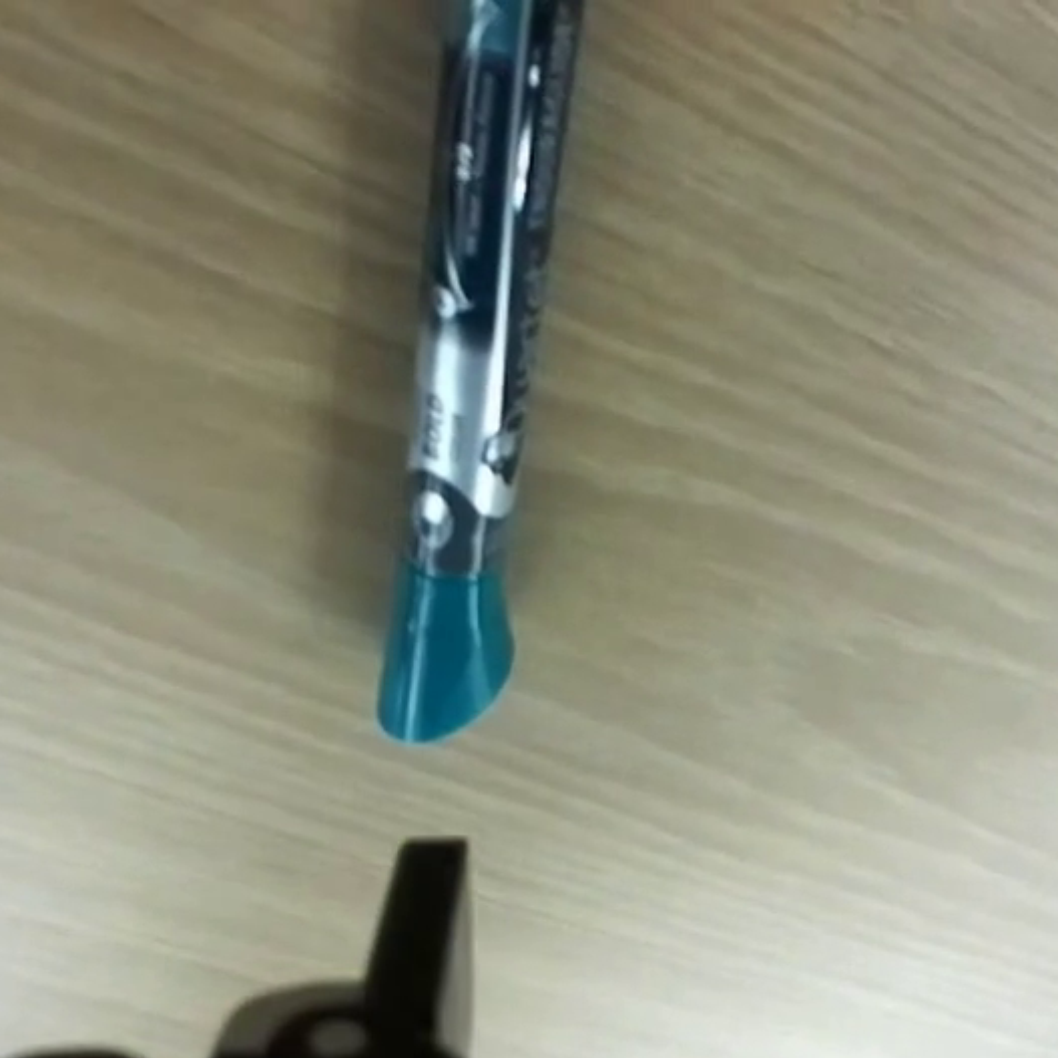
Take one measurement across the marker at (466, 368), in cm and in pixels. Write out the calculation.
Physical size ≈ 1.4 cm
Edge pixels: (418, 364), (530, 374)
Size in the image = √((530 − 418)² + (374 − 364)²) = 112 px
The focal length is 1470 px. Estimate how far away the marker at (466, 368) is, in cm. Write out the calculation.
Distance = focal length × physical size / size in the image = 1470 × 1.4 / 112 = 18.4 cm
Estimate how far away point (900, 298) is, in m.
0.202
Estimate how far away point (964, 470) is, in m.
0.226
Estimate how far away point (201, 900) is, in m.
0.295
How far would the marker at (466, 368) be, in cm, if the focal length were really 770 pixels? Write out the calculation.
Distance = focal length × physical size / size in the image = 770 × 1.4 / 112 = 9.6 cm
